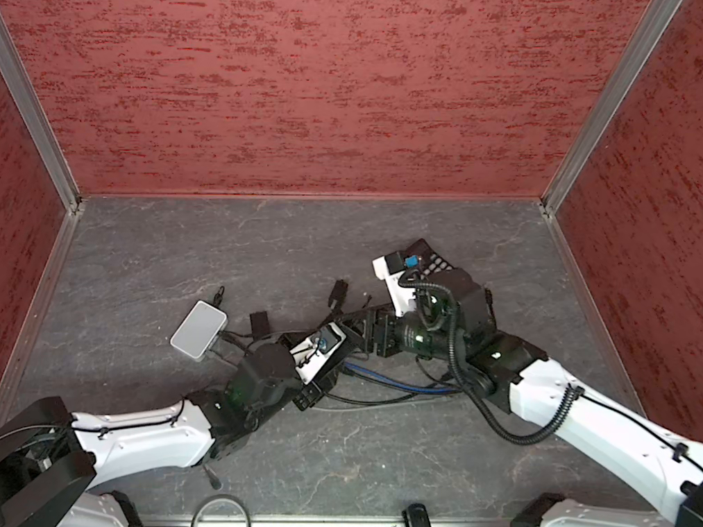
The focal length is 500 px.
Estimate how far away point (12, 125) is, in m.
1.028
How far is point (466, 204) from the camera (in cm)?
124.2
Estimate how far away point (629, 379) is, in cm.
100.1
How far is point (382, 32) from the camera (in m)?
0.942
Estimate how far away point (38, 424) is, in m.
0.461
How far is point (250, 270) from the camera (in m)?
1.103
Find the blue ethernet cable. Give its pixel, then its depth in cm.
(365, 372), 94.7 cm
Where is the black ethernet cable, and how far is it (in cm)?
(227, 334), 98.0 cm
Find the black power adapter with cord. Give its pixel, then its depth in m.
(259, 321), 1.007 m
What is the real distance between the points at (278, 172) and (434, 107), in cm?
38.4
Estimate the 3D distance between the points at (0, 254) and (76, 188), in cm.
32.1
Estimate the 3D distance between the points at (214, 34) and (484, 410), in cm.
78.1
